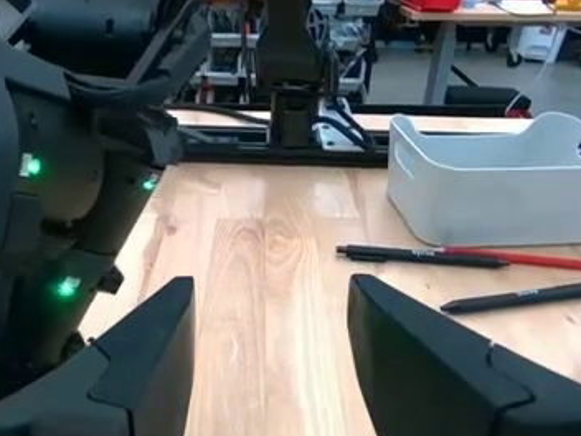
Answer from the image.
To look directly at the white bin at (486, 189), should a person sharing the camera's viewpoint turn right or left?
right

Nudging the red pencil at (519, 258) so it sits further from the image's vertical centre line means moving it which way, left or right?
right

Which half of the photo would a careless crop have to discard to lose the black pen at (576, 291), left or right?
right

